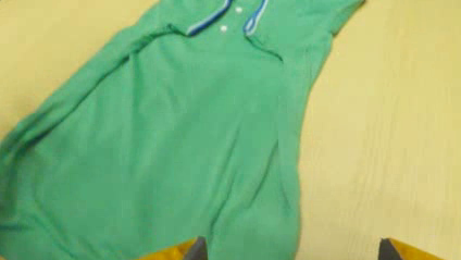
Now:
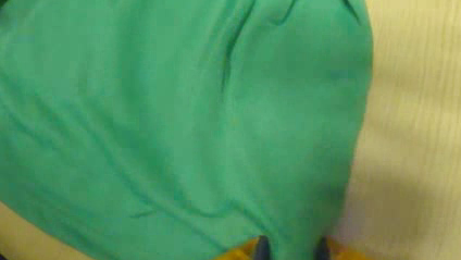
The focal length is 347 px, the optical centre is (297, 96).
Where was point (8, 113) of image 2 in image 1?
[52, 238]
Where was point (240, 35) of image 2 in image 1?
[220, 217]
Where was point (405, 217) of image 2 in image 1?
out of view
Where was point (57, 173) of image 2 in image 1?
out of view
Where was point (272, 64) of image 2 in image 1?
[240, 239]
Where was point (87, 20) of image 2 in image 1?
[112, 187]
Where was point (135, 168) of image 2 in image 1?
out of view
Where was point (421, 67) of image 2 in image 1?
[334, 242]
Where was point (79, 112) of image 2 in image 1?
[113, 254]
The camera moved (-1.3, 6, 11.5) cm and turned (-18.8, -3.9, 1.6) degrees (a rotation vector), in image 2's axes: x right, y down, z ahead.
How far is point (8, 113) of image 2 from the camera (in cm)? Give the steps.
Same point in image 1: (52, 238)
Lens distortion: too large to triangulate
Depth ≈ 16.6 cm
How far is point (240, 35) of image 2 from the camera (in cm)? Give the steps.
Same point in image 1: (220, 217)
Lens distortion: too large to triangulate
Depth ≈ 18.1 cm
